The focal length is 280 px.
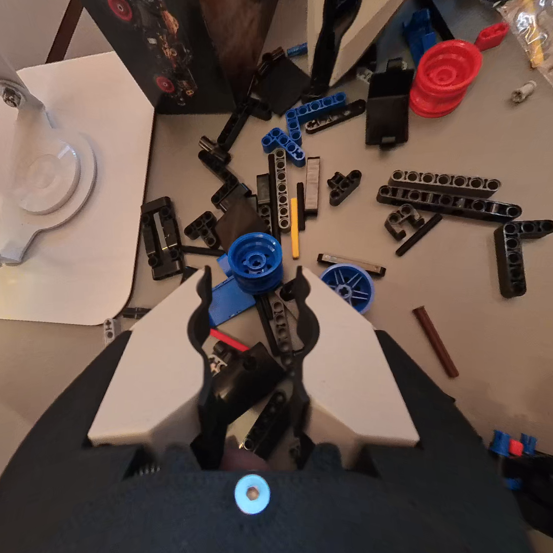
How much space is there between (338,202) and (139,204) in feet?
0.462

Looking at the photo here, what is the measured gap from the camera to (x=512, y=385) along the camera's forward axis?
149 millimetres

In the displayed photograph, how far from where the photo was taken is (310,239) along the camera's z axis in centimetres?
18.2

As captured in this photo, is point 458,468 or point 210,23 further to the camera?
point 210,23

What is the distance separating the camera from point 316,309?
0.103m

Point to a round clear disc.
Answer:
(43, 179)

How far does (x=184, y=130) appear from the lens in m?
0.216

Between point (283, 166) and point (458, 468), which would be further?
point (283, 166)

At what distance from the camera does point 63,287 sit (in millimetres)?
198

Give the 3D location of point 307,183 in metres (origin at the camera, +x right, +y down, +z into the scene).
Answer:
(0.018, -0.057, 0.183)

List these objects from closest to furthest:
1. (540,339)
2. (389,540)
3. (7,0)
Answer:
(389,540), (540,339), (7,0)

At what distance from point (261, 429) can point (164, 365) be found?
102 millimetres

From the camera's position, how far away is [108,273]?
0.195 m

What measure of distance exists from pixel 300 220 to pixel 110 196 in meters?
0.146

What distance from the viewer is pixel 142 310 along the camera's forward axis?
7.09 inches

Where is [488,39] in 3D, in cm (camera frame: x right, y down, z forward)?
(12.1, -13.6, 18.5)

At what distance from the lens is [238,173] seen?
20.1 centimetres

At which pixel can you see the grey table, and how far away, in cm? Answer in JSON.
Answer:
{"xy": [463, 327], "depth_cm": 15.8}

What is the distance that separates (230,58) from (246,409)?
212 millimetres
